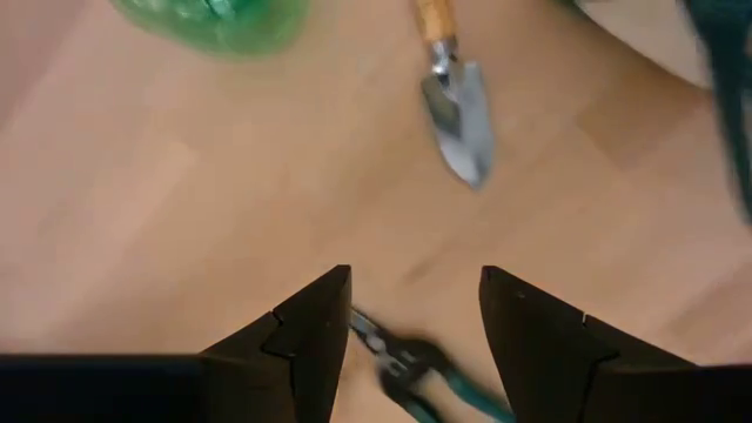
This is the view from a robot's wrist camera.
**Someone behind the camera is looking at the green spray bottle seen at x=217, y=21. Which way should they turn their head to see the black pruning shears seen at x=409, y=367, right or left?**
Right.

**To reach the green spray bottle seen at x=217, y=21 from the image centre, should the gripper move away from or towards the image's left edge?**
Towards.

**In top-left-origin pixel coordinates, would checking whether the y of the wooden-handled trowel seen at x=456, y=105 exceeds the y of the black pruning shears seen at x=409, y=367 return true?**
No.

